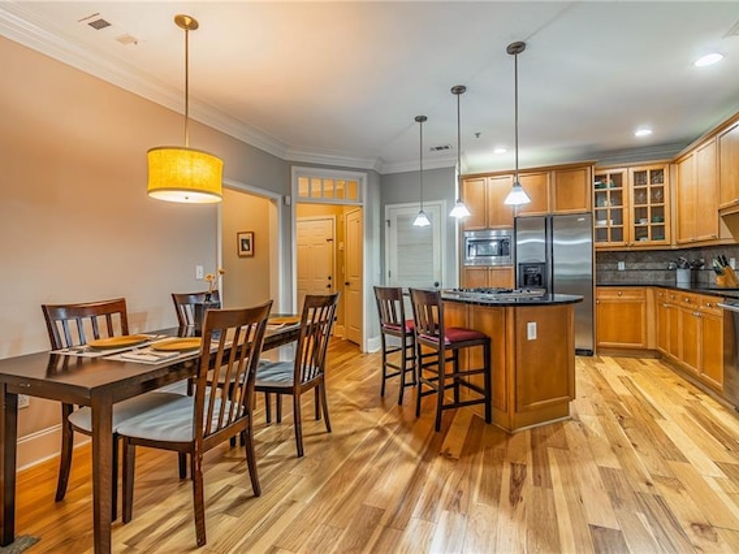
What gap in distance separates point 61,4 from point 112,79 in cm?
62

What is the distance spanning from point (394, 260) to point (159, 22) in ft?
12.4

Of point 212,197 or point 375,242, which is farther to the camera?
point 375,242

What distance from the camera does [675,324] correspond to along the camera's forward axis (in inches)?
158

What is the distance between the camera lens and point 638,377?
152 inches

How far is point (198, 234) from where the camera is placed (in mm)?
3524

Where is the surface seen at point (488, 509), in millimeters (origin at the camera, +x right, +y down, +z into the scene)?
(574, 1117, 1824)

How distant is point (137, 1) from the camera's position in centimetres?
217

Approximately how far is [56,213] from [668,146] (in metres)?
6.43

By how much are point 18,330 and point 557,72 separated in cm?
408

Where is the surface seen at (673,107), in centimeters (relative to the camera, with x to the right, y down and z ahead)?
(296, -165, 366)

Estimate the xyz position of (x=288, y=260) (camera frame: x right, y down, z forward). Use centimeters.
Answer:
(-98, -20, 464)

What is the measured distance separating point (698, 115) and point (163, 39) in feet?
16.1

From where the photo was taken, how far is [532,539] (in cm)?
161

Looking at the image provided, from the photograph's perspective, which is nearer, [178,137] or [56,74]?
[56,74]

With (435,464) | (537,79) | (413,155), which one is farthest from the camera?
(413,155)

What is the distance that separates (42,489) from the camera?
6.84 feet

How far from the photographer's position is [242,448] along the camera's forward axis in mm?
2505

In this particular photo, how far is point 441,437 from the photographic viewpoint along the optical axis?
8.60 ft

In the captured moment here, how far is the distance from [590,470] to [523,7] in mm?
2701

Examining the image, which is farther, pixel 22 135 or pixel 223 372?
pixel 223 372

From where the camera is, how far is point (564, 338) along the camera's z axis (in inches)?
112

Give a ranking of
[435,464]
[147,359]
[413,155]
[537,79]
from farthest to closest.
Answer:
1. [413,155]
2. [537,79]
3. [435,464]
4. [147,359]
